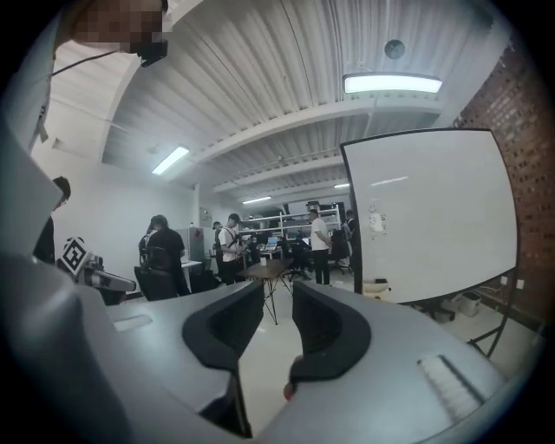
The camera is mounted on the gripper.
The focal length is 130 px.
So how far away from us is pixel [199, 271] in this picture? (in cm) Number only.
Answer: 248.3
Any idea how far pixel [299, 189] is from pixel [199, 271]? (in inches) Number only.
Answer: 148.8
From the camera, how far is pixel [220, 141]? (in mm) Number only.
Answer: 2000
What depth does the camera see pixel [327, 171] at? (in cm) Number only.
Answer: 353.3
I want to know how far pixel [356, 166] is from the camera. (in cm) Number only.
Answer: 59.9
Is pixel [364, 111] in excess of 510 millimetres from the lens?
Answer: Yep
